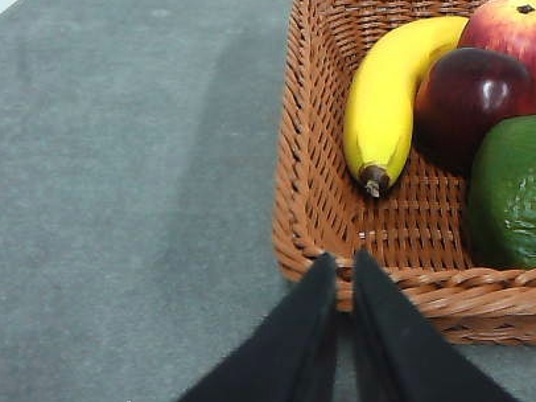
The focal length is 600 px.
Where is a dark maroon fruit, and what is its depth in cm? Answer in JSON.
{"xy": [470, 99], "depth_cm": 30.8}
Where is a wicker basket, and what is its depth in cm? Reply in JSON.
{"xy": [310, 139], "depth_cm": 27.2}
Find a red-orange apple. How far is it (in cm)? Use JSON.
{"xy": [523, 41], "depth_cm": 33.9}
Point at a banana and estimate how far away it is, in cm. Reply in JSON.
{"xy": [388, 99], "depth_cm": 32.3}
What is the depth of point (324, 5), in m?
0.419
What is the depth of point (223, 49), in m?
0.483
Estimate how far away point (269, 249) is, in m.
0.296
